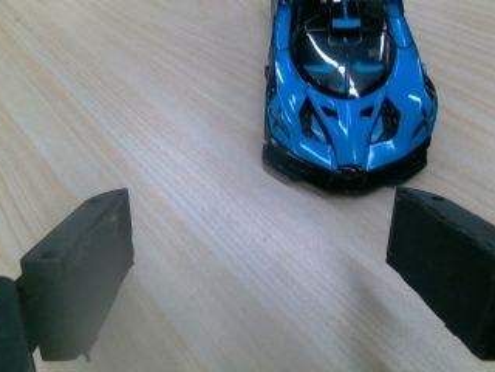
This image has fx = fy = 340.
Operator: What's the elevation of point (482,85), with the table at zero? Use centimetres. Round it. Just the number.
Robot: 0
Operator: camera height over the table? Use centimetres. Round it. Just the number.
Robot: 12
